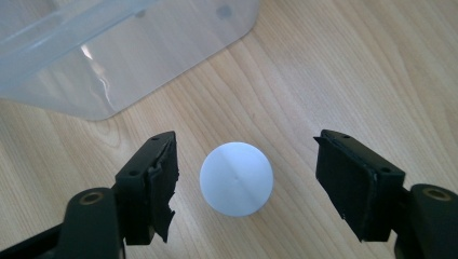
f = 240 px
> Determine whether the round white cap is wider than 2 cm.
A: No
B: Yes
B: Yes
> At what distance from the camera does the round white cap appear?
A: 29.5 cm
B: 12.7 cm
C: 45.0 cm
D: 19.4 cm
B: 12.7 cm
